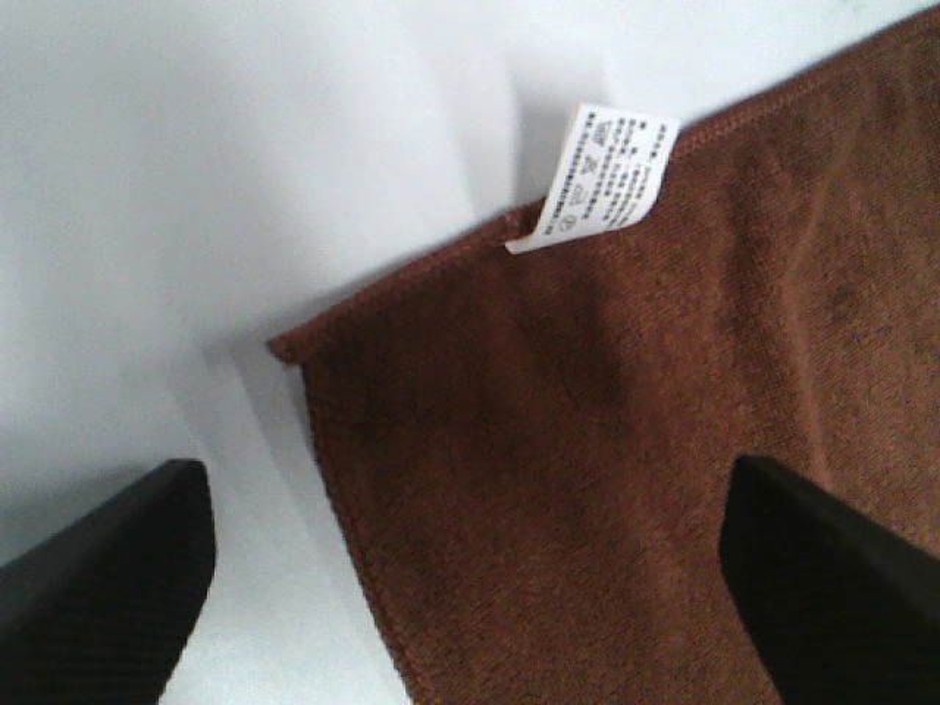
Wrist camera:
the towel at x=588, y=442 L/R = right
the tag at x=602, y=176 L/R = right
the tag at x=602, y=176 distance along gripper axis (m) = 0.043
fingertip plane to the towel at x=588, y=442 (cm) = 3.3
